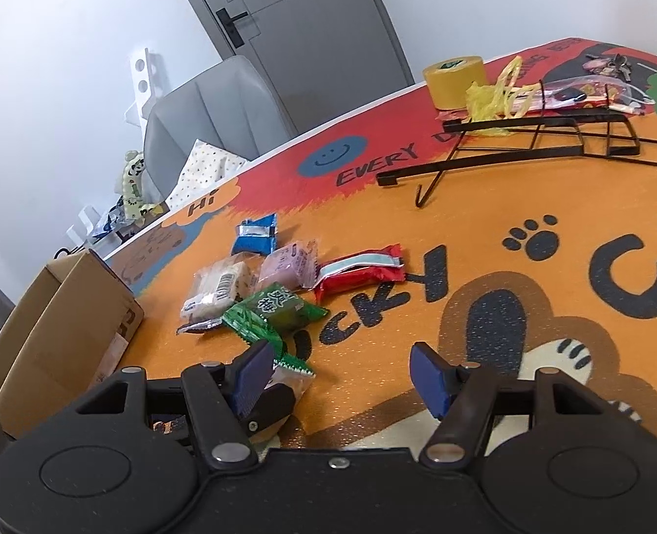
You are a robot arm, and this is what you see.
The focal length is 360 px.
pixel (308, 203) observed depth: 39.0 centimeters.
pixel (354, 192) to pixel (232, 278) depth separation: 6.5 centimeters.
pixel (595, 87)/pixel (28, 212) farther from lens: Pixel (28, 212).
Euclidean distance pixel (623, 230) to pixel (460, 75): 27.9 centimeters.
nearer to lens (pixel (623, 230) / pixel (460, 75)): Pixel (623, 230).
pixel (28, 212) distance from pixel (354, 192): 261.2 centimeters.
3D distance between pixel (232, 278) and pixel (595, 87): 42.7 centimeters.
